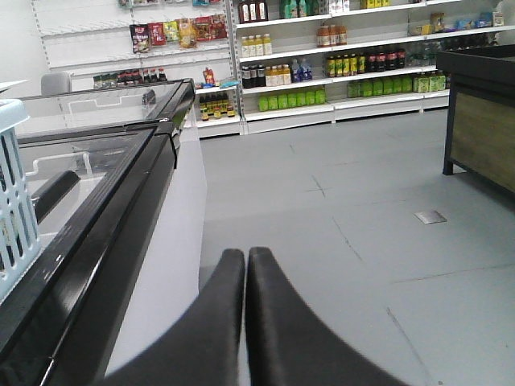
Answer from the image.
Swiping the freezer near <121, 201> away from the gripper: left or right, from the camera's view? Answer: left
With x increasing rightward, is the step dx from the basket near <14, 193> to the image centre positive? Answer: yes
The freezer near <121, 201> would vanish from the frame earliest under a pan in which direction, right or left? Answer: right
